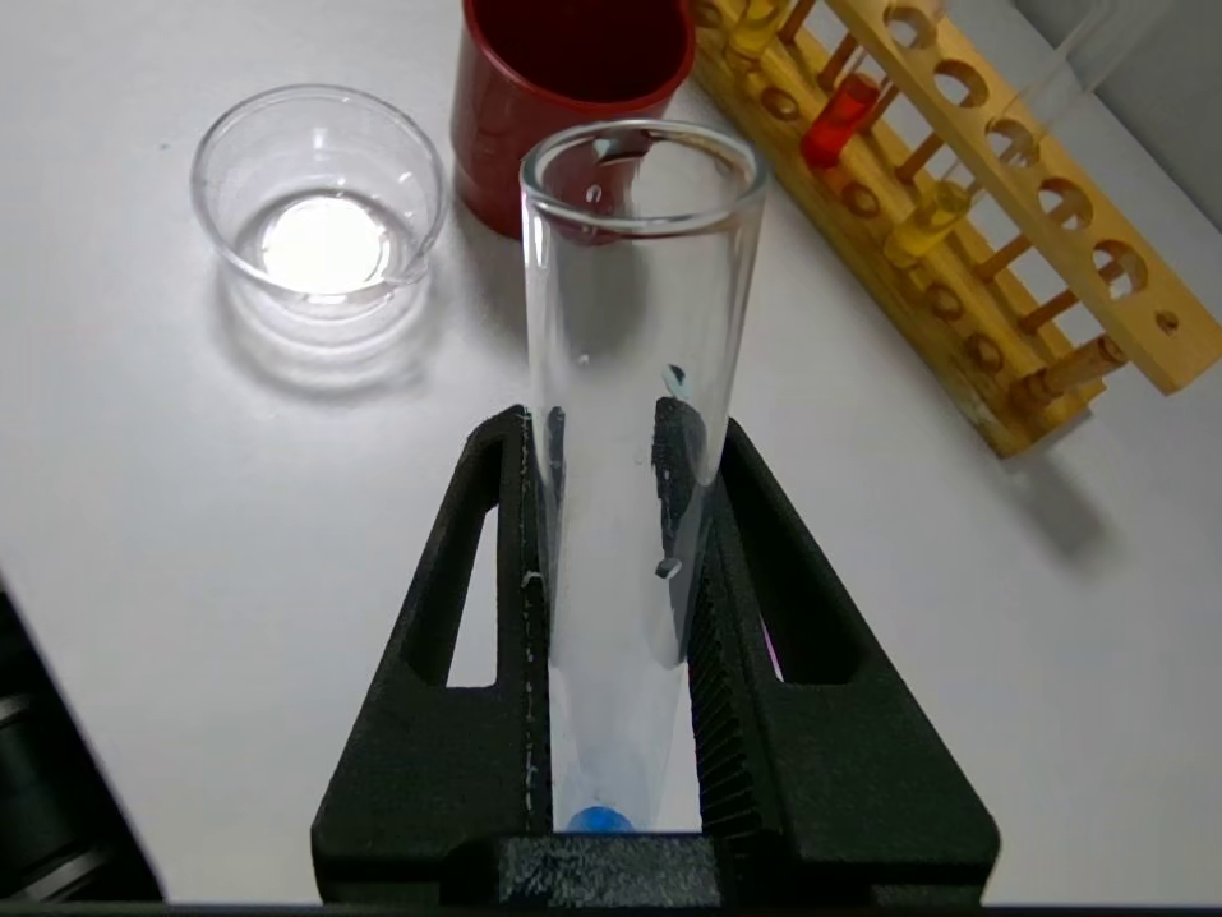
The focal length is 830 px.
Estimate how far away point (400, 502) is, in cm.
30.5
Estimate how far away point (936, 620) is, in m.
0.332
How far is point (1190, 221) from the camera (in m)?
0.440
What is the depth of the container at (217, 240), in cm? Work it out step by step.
Actual size ≈ 8.8 cm
Edges: (255, 95), (392, 294)
Apparent size = √((392 - 255)² + (294 - 95)²) = 242 px
Distance from the camera = focal length · actual size / apparent size = 830 · 8.8 / 242 = 30.2 cm
